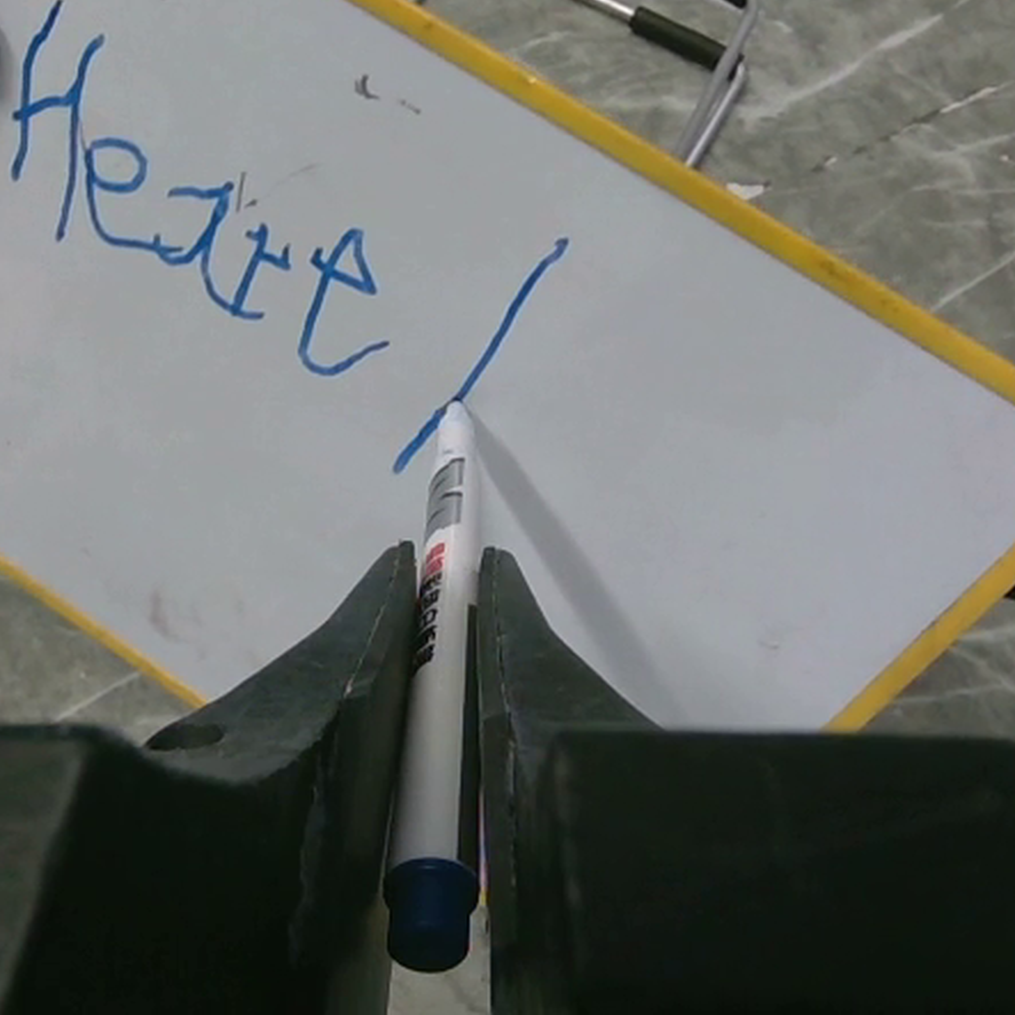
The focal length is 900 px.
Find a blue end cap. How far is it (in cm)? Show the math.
Location: (429, 894)
Edge pixels: (430, 860), (430, 972)
Size in the image = 972 - 860 = 112 px
Physical size: about 1.0 cm
Distance = focal length * physical size / size in the image = 900 * 1.0 / 112 = 8.0 cm
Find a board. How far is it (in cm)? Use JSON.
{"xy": [175, 276], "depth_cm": 22.9}
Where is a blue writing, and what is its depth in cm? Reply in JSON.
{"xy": [562, 246], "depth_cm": 19.6}
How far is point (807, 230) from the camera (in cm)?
37.6
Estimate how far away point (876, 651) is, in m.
0.205
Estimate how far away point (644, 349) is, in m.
0.199
